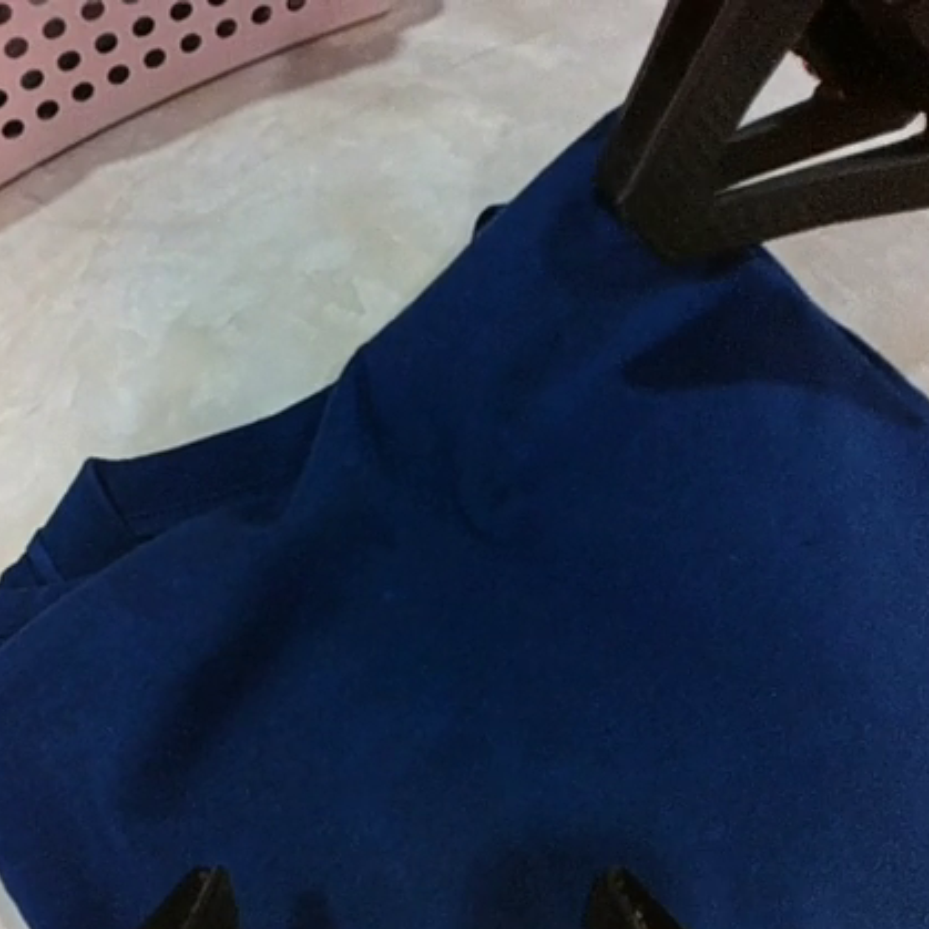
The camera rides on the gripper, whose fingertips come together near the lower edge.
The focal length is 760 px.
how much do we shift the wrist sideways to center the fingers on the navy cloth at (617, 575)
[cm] Right 4.2 centimetres.
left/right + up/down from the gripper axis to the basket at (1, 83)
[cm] Left 14.4 centimetres, up 13.9 centimetres.
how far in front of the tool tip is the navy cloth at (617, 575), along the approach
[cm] Approx. 6.9 centimetres.
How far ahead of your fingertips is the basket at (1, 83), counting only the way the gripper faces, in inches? Approx. 7.6 inches.
